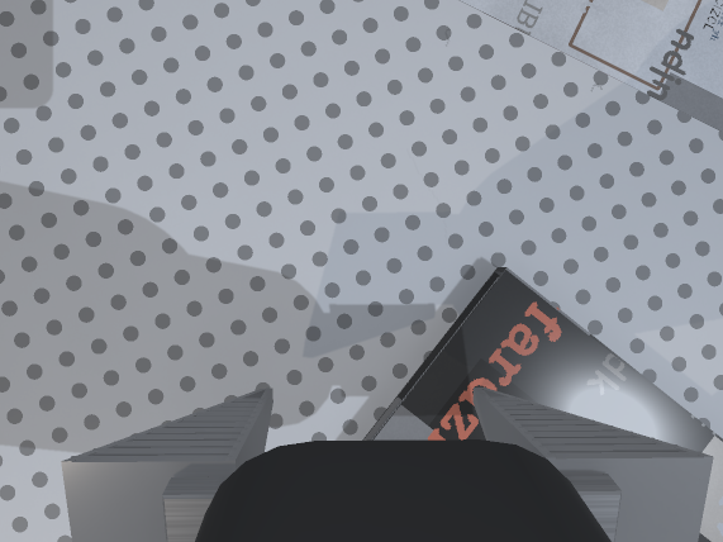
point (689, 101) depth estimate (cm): 17
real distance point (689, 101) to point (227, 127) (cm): 16
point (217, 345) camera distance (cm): 16
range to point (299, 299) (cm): 17
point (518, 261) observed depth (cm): 17
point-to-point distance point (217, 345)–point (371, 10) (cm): 12
